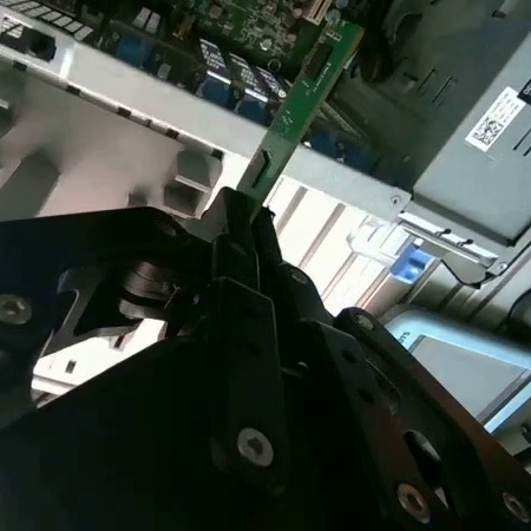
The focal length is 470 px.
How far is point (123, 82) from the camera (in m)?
0.180
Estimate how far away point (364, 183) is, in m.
0.207
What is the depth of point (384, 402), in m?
0.086
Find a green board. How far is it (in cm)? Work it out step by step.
Pixel: (336, 44)
Edge pixels: (247, 194), (348, 24)
Span in pixels = sqrt((348 - 247)^2 + (194 - 24)^2) = 198 px
Physical span: about 6.1 cm
Distance = focal length * physical span / span in pixels = 470 * 6.1 / 198 = 14.5 cm
